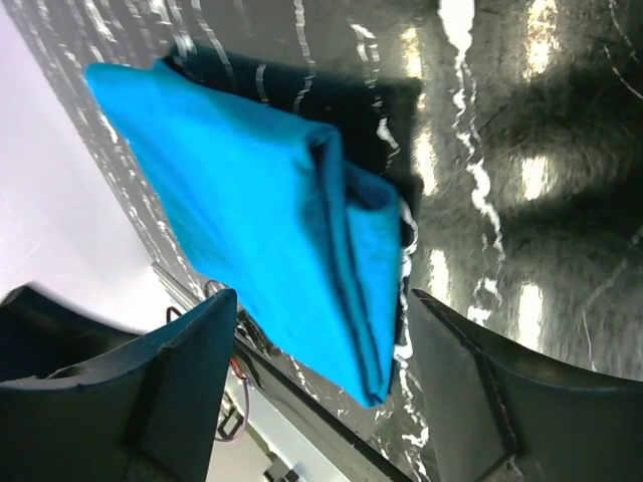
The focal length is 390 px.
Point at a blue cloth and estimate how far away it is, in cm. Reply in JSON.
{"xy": [273, 216], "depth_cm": 18.0}
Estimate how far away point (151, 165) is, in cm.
27.9
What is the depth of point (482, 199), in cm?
13.4
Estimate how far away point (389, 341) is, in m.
0.224
